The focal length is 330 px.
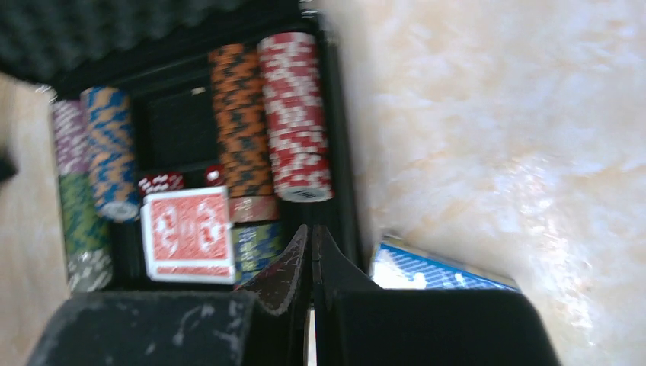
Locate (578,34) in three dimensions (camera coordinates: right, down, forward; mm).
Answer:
(156, -92, 199)

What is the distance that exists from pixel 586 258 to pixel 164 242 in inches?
12.20

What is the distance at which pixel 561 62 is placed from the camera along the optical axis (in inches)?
7.99

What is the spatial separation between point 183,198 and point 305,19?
0.170 metres

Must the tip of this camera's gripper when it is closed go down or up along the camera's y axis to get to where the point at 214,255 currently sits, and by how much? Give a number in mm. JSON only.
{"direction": "down", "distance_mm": 35}

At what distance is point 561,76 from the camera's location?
0.666 ft

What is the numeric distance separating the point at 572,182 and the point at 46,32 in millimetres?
394

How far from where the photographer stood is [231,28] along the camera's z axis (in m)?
0.238

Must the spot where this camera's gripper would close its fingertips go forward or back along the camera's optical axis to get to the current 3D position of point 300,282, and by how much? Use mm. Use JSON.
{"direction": "back", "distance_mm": 64}

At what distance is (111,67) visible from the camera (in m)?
0.283

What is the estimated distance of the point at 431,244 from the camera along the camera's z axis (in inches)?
9.19

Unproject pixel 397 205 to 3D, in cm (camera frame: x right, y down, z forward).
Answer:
(5.4, 1.5, 24.1)

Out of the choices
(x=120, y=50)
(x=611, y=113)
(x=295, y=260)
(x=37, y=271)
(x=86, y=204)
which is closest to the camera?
(x=295, y=260)

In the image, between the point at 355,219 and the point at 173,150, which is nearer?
the point at 355,219

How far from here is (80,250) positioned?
0.980ft

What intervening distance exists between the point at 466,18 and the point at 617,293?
0.196 m

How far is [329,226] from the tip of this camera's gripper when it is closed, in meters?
0.100

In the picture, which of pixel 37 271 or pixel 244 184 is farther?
pixel 37 271

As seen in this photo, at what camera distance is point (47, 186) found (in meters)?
0.385

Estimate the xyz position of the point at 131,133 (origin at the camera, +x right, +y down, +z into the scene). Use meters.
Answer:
(-0.176, -0.047, 0.299)

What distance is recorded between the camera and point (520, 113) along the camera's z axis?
21.2 centimetres

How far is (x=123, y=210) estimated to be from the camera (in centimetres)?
30.5

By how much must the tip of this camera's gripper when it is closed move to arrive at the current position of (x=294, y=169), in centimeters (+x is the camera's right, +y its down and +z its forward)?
(-1.5, -3.1, 7.0)

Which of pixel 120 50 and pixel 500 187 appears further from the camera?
pixel 120 50

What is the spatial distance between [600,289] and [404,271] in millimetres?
117

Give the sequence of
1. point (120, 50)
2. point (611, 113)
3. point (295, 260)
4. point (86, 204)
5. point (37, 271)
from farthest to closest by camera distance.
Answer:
point (37, 271), point (86, 204), point (120, 50), point (611, 113), point (295, 260)

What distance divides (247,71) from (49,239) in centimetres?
34.3
